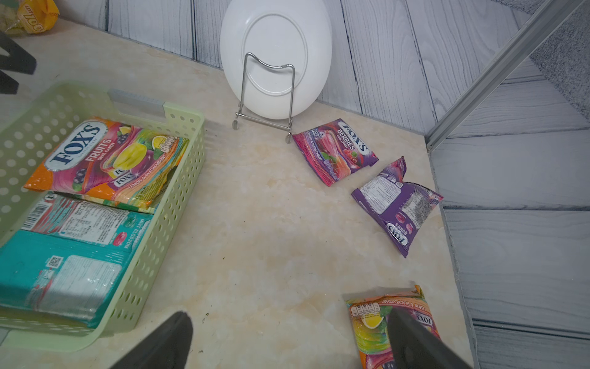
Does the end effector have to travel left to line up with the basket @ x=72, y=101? yes
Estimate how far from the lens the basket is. approximately 301 millimeters
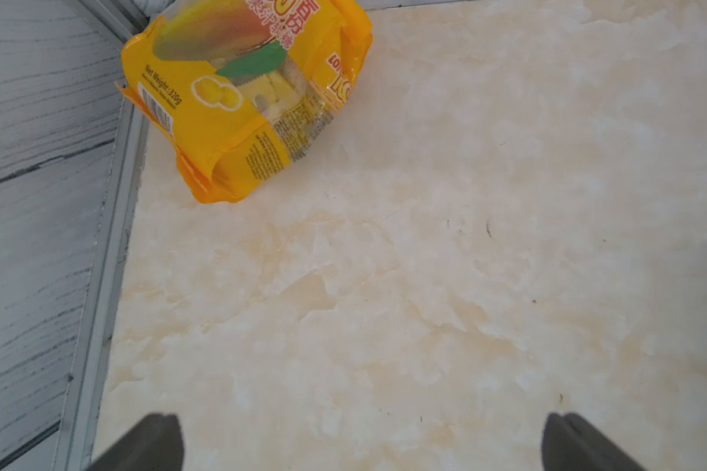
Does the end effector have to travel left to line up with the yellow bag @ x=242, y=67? yes
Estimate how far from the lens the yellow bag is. approximately 286 millimeters
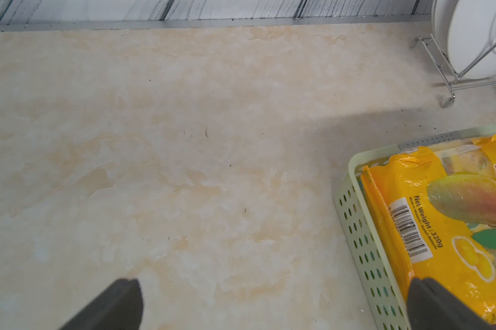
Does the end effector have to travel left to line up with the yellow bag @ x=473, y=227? no
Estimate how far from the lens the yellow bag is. approximately 240 millimeters
